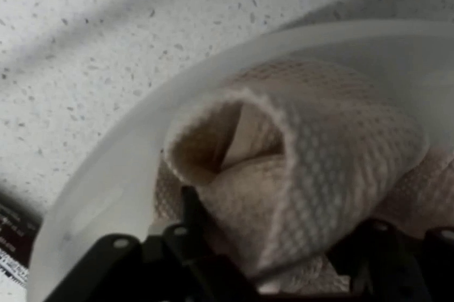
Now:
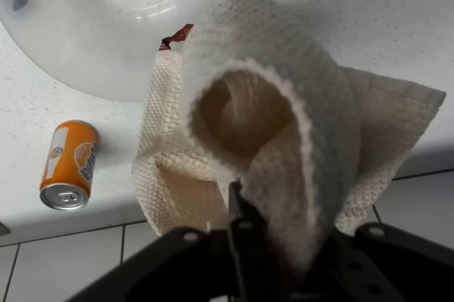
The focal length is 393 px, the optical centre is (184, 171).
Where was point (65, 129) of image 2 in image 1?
out of view
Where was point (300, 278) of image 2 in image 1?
on the gripper
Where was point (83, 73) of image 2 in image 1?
out of view
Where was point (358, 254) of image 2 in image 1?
on the gripper
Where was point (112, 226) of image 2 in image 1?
out of view
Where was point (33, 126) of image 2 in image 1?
out of view
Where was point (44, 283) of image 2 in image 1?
out of view
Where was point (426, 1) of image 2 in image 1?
out of view
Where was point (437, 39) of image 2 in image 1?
out of view
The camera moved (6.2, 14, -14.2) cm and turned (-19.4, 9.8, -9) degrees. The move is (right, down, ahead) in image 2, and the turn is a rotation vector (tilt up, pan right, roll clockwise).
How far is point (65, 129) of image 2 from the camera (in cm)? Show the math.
Match in image 1: out of view, so can't triangulate
Depth: about 48.7 cm
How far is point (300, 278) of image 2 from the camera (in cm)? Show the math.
Match in image 1: it moves with the camera, so can't triangulate
Depth: about 11.5 cm
